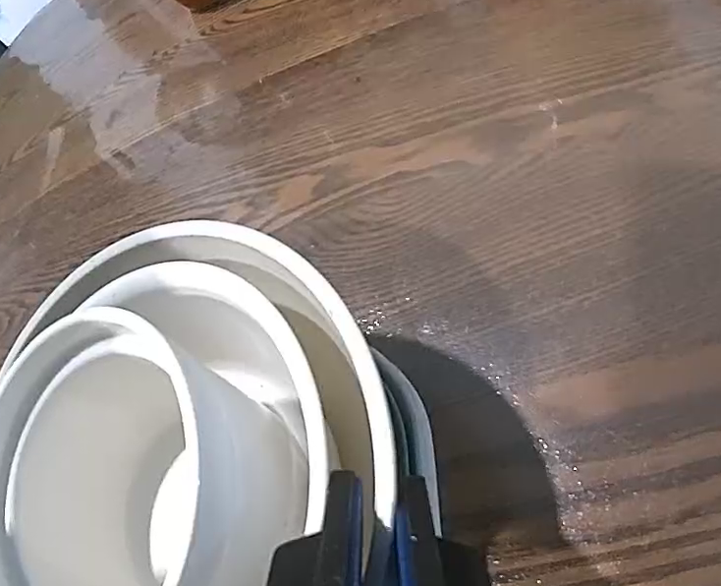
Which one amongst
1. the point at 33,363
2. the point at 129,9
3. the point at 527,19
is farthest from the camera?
the point at 129,9

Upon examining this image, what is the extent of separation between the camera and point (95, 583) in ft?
0.465

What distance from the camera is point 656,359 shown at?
163mm

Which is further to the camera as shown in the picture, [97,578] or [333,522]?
[97,578]

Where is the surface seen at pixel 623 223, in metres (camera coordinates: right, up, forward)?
(0.087, 0.024, 0.186)

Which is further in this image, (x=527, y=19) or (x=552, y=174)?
(x=527, y=19)

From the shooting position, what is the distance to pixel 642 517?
0.478ft

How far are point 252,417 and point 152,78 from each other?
0.289m

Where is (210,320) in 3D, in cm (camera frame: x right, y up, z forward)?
(-3.7, -0.6, 14.6)

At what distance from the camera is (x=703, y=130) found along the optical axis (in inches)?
7.41

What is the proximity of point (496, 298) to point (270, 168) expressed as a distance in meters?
0.121

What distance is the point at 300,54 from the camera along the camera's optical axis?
290 mm

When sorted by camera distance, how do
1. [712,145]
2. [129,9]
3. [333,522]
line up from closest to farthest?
[333,522] < [712,145] < [129,9]

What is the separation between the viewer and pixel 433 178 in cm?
22.3

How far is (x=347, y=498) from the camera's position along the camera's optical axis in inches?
4.04

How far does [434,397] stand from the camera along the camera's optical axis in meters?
0.186

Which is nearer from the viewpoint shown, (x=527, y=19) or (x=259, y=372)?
(x=259, y=372)

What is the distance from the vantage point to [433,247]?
0.690 feet

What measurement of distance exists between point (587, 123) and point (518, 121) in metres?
0.027

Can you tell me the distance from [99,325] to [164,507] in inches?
2.59

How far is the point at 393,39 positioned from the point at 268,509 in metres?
0.226

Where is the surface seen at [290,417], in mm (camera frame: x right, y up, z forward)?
(-16, -28, 136)

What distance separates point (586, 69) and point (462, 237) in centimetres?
9.1
